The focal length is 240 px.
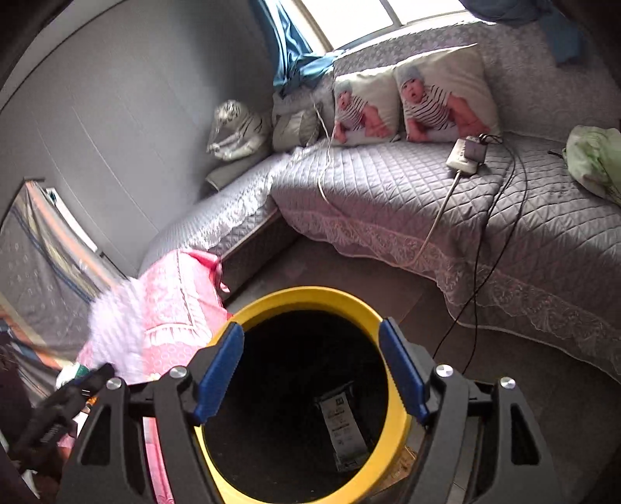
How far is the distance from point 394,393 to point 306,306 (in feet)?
0.499

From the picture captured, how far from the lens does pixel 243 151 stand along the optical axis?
1.653 m

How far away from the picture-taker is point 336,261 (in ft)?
3.689

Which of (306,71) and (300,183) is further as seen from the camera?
(306,71)

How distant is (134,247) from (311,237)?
162.8 cm

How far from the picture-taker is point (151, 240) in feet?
5.640

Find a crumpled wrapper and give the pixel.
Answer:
(344, 427)

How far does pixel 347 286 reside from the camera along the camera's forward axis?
3.206ft

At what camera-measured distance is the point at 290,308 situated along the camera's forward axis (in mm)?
294

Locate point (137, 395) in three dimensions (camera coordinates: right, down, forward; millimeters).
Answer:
(-64, 48, 60)

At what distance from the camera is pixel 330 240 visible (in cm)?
87.9

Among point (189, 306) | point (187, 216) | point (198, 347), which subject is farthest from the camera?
point (187, 216)

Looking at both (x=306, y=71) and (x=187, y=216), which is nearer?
(x=306, y=71)

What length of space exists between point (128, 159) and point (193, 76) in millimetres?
907

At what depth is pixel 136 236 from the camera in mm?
1628

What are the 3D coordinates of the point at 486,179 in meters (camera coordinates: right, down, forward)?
(0.400, -0.191, 0.408)

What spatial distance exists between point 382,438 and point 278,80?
1.812 m

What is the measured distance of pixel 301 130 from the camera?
4.317 ft
